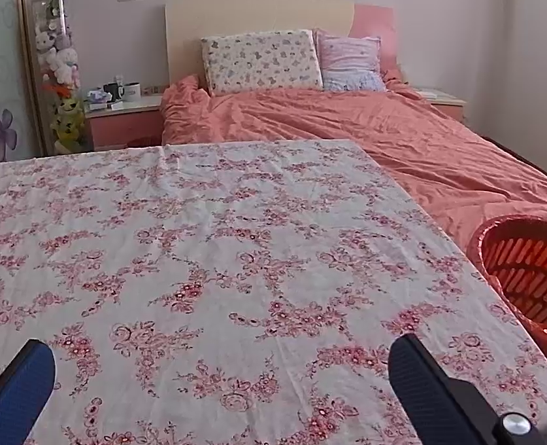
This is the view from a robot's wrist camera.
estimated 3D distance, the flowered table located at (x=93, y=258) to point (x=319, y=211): 10 in.
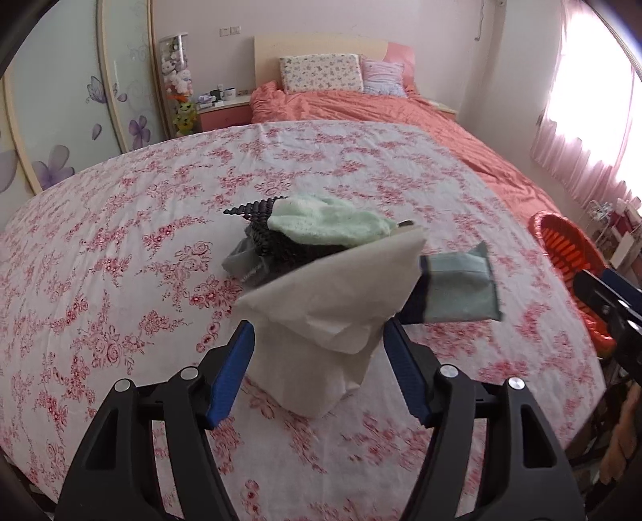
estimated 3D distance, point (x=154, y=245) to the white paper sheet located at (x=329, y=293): 7 in.
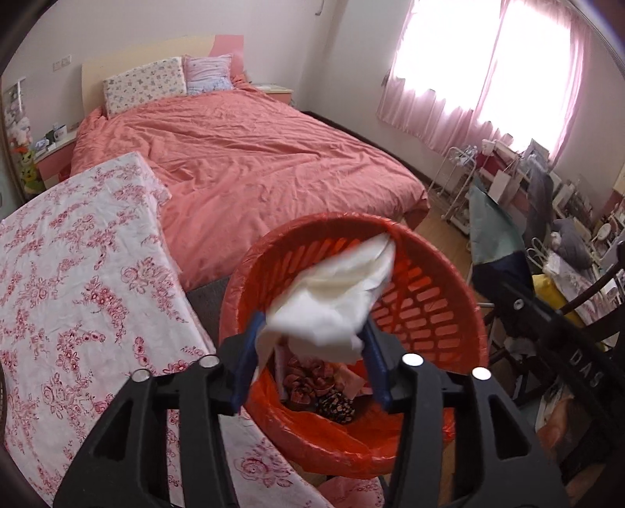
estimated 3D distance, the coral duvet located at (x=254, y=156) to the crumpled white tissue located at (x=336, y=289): 34 in.
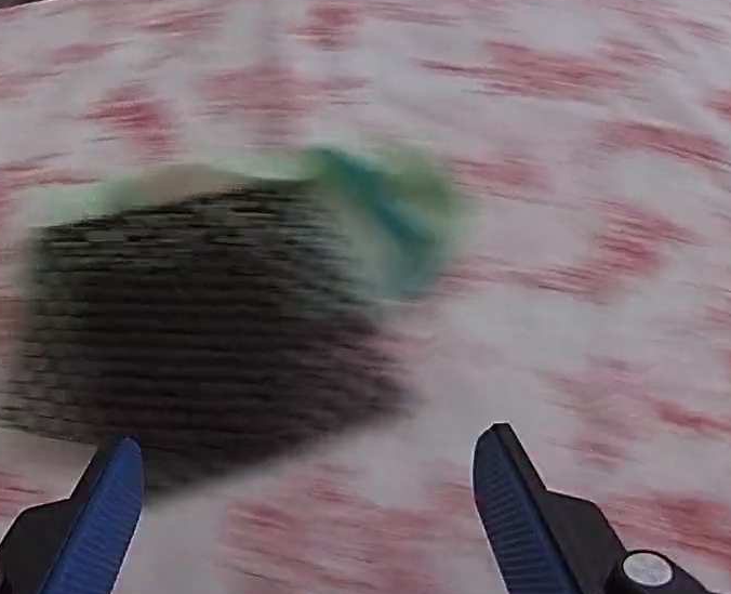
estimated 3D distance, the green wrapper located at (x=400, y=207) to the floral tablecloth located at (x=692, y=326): 4 in.
